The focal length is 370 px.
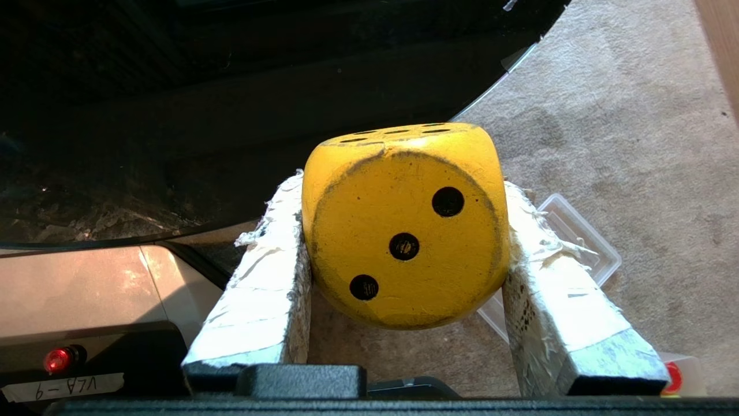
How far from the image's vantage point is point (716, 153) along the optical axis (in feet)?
2.31

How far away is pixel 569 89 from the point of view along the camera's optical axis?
74.9 centimetres

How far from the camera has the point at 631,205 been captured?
2.300 ft

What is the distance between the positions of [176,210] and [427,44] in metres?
0.24

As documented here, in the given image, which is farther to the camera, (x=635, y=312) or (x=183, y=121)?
(x=635, y=312)

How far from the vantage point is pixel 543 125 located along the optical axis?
0.74 meters

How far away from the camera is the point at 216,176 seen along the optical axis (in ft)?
0.95

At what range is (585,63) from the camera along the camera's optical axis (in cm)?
75.2

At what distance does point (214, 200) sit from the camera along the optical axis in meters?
0.29

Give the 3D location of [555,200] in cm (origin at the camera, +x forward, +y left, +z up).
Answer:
(71.6, -35.7, 2.0)

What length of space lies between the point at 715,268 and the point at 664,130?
0.28 metres

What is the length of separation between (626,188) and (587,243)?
0.13 metres

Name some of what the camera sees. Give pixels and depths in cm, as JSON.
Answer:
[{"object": "carpet", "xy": [605, 115], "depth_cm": 73.5}]

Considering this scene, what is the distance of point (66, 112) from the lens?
28.8 cm

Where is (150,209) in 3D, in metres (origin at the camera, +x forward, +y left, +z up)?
(0.286, 0.170, 0.001)

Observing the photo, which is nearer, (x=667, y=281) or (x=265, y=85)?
(x=265, y=85)

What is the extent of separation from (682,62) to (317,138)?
83.9cm
